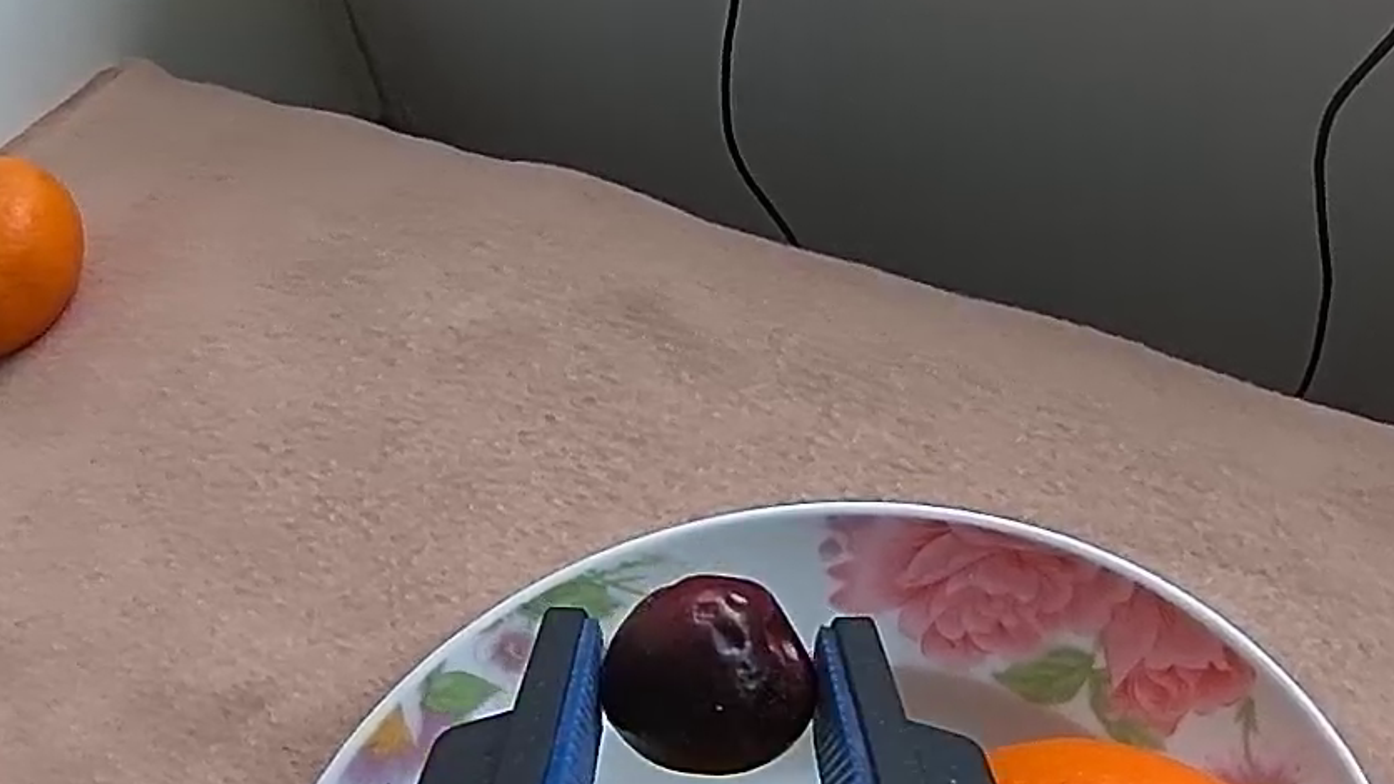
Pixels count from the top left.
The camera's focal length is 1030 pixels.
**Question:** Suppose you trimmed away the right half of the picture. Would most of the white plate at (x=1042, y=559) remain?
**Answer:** no

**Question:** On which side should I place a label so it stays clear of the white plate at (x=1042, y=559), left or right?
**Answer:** left

